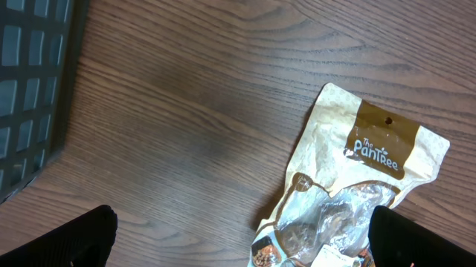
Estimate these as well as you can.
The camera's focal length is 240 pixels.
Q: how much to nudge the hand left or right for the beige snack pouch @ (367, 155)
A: 130 mm to the right
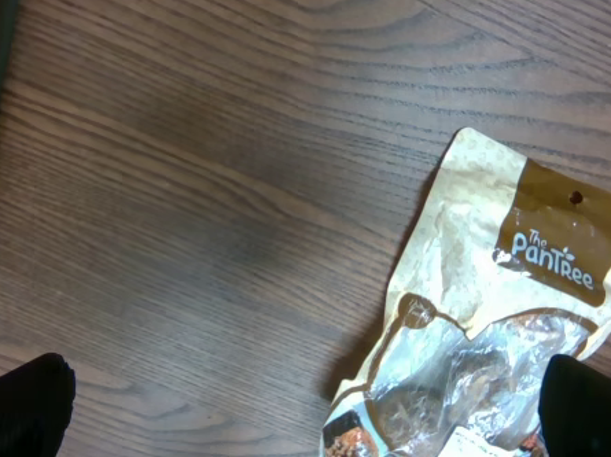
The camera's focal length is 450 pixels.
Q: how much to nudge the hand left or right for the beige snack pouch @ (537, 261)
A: 130 mm to the right
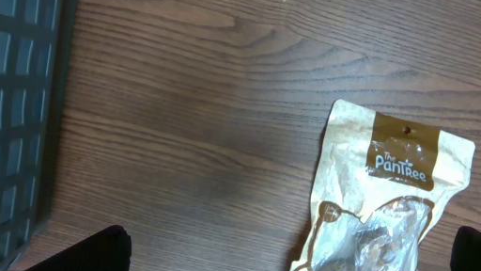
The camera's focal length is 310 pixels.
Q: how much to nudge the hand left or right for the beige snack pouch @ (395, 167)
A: 103 mm to the right
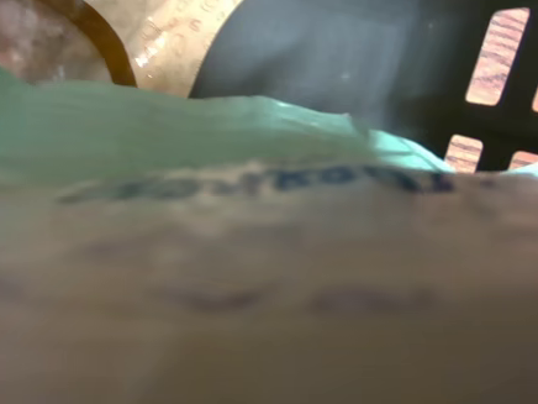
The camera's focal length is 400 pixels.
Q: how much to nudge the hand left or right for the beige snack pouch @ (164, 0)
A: 21 mm to the left
